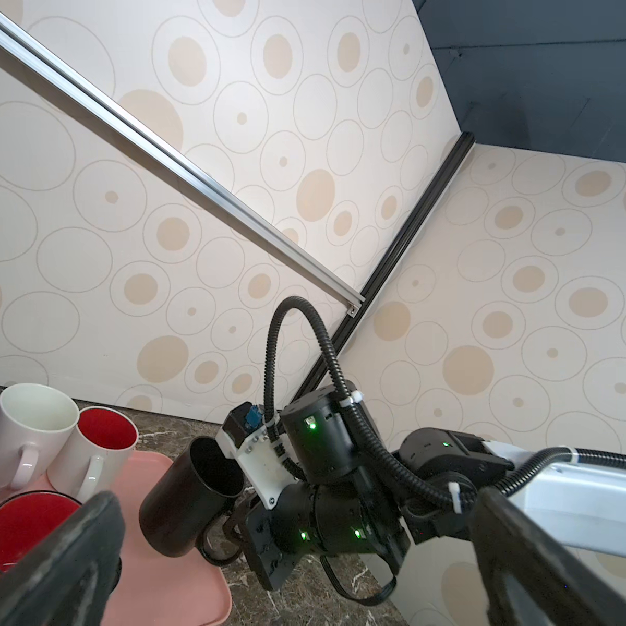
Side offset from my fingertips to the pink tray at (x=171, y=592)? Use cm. left 14.6
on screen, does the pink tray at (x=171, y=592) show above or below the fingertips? below
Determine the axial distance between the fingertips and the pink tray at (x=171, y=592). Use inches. 6.7
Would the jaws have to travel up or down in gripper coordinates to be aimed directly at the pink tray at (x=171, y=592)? down
